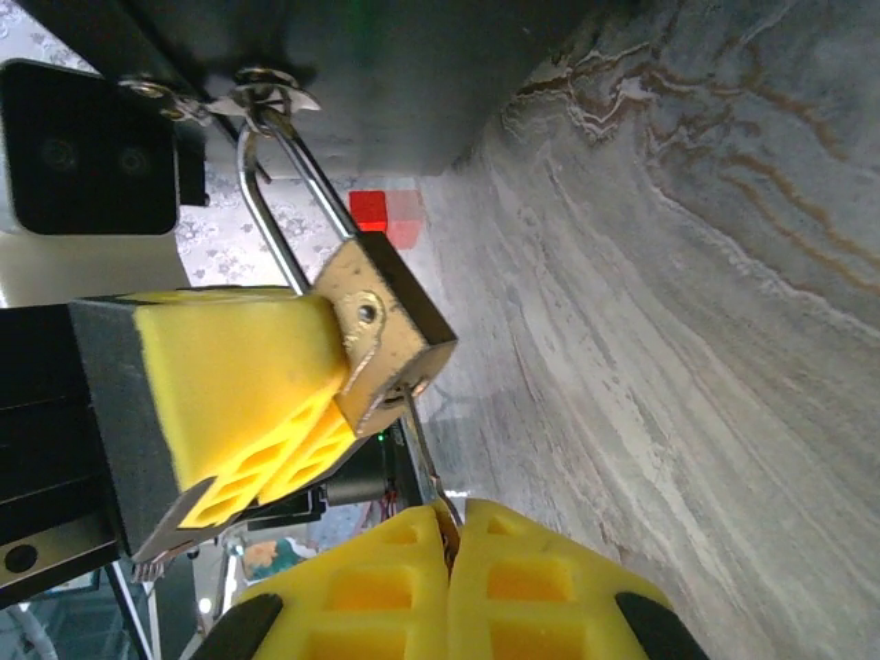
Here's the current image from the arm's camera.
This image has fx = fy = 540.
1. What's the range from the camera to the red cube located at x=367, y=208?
44.1 cm
